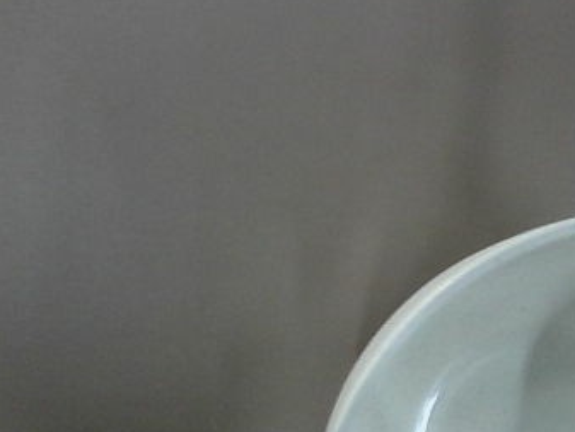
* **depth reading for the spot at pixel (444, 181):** 23.8 cm
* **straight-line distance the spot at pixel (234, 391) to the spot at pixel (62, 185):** 7.8 cm
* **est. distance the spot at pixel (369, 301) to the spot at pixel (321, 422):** 4.1 cm
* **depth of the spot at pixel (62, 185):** 23.0 cm
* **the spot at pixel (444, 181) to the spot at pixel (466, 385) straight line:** 6.1 cm
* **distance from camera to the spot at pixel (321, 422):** 24.5 cm
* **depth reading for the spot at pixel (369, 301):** 24.1 cm
